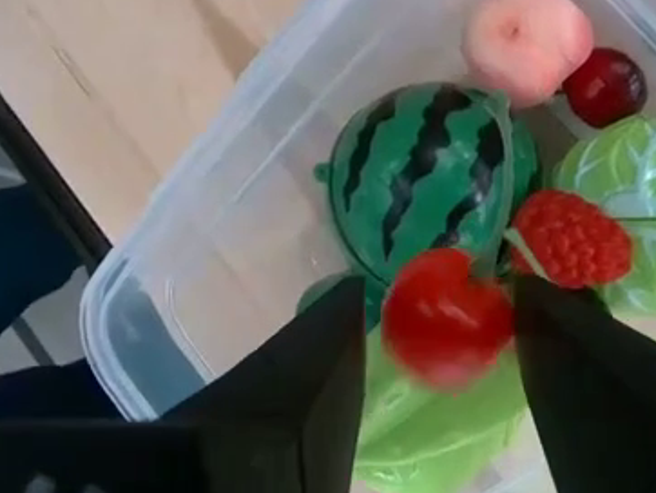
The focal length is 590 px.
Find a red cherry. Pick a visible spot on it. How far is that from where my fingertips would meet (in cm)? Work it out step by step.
Where the fingertips would meet: pixel (449, 298), depth ≈ 10.9 cm
Red cherry: pixel (604, 89), depth ≈ 15.7 cm
Ahead = object depth - fingertip depth = 15.7 - 10.9 = 4.8 cm
Right of the fingertips ≈ 4.6 cm
Down from the fingertips ≈ -4.8 cm
Total distance = √(ahead² + right² + down²) = √(4.8² + 4.6² + (-4.8)²) = 8.2 cm
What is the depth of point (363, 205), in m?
0.15
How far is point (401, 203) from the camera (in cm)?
14.2
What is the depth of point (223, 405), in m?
0.06
